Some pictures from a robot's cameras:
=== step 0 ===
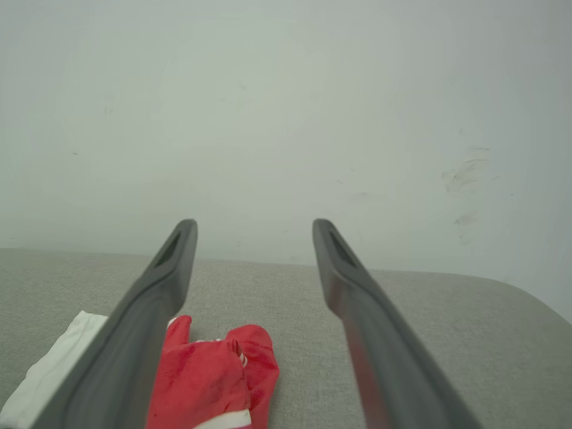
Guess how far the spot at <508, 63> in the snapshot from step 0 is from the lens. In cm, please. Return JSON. {"answer_cm": 54.3}
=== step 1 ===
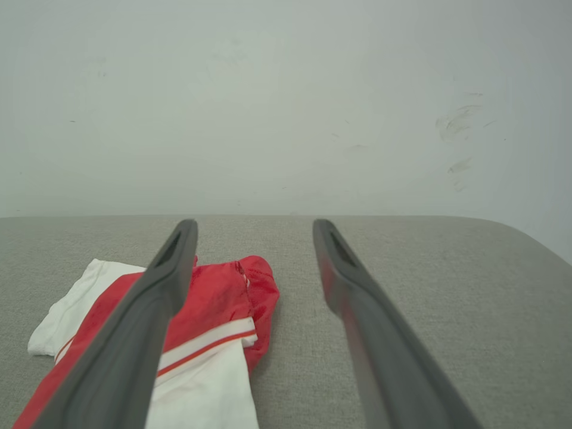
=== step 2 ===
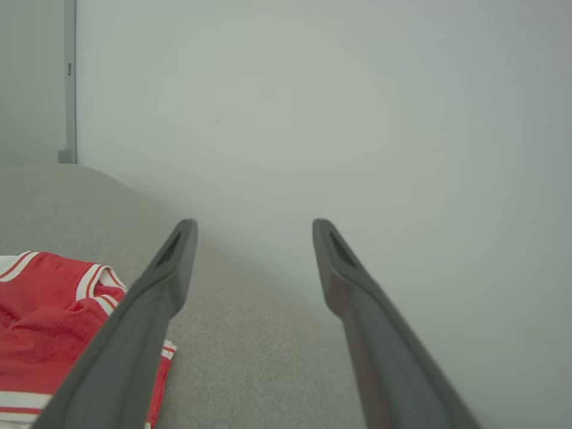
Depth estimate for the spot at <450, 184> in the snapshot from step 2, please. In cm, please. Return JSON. {"answer_cm": 46.0}
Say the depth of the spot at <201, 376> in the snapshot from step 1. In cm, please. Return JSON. {"answer_cm": 18.8}
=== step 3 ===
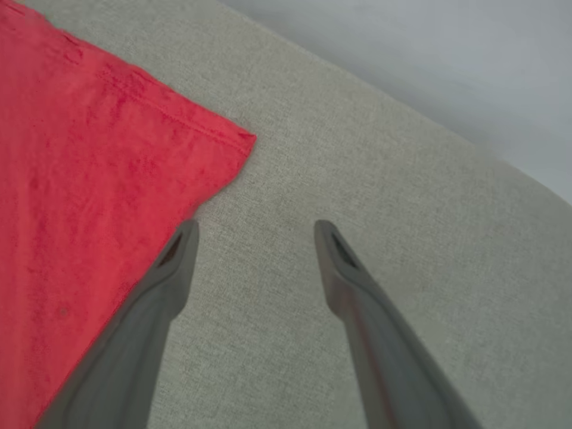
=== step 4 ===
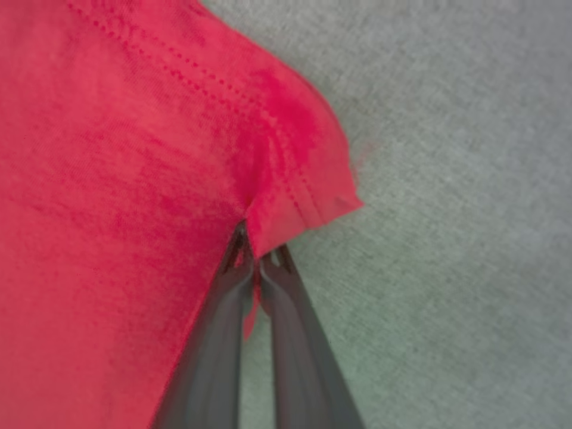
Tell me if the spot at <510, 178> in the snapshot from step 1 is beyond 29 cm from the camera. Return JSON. {"answer": true}
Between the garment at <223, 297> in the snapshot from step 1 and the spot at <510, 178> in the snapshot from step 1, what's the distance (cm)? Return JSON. {"answer_cm": 69.7}
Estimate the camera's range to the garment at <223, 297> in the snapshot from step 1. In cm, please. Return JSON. {"answer_cm": 21.8}
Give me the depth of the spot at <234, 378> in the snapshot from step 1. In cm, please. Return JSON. {"answer_cm": 18.5}
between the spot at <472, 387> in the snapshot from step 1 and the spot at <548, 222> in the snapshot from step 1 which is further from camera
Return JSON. {"answer": "spot at <548, 222> in the snapshot from step 1"}
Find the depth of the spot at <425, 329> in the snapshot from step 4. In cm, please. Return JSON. {"answer_cm": 10.3}
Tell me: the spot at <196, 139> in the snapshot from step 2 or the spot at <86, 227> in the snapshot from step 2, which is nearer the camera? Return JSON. {"answer": "spot at <86, 227> in the snapshot from step 2"}
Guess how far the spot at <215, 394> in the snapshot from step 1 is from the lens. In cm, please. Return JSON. {"answer_cm": 17.7}
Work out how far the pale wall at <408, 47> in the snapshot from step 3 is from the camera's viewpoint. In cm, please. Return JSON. {"answer_cm": 37.7}
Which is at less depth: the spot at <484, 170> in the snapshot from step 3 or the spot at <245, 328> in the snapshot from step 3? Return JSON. {"answer": "spot at <245, 328> in the snapshot from step 3"}
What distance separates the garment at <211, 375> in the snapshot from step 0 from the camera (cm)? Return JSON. {"answer_cm": 19.4}
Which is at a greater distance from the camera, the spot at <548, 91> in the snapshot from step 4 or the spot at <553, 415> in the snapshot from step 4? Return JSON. {"answer": "spot at <553, 415> in the snapshot from step 4"}
